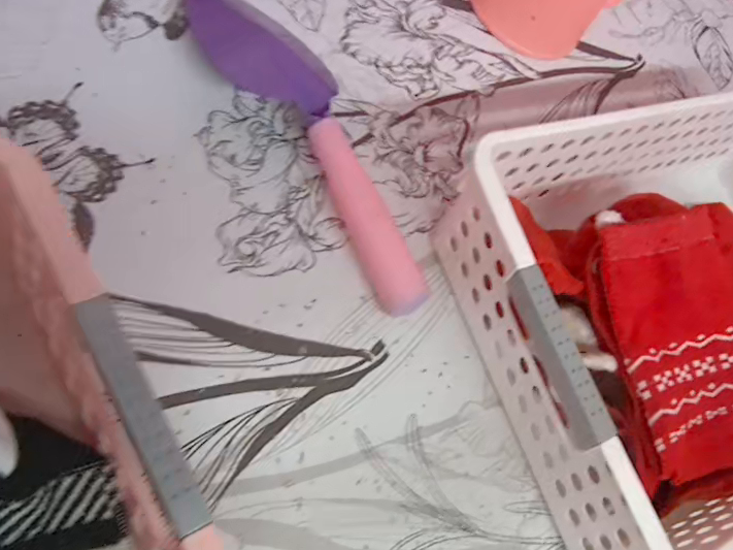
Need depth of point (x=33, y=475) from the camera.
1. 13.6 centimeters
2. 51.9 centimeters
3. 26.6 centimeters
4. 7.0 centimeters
3.
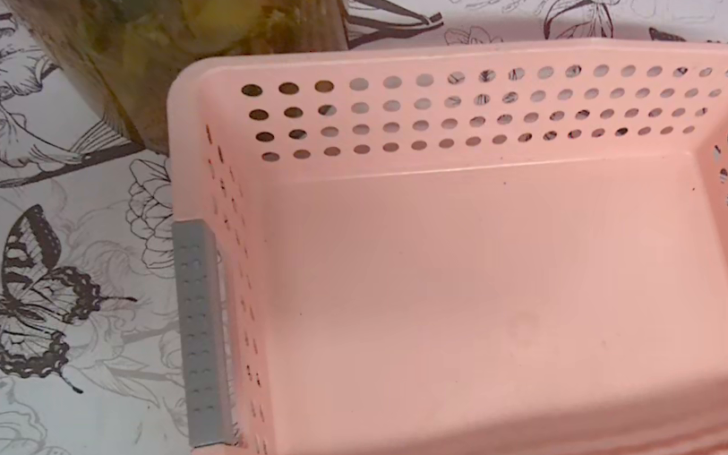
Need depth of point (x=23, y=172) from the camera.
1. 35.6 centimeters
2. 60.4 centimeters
1.
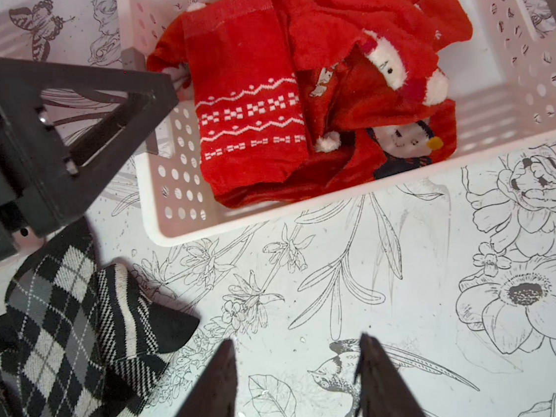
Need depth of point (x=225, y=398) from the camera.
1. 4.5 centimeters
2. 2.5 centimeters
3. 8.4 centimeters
3.
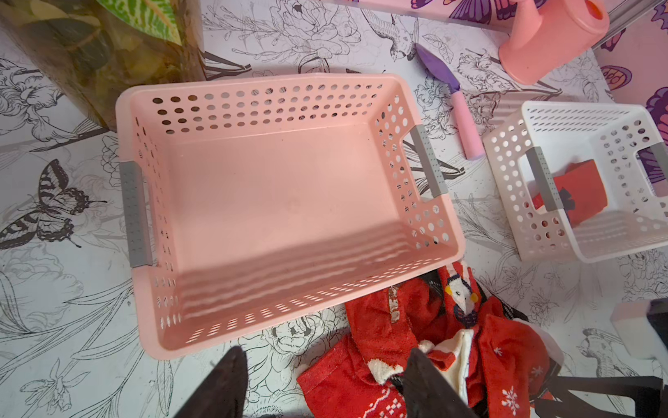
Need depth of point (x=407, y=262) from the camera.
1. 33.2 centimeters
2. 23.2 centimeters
1.
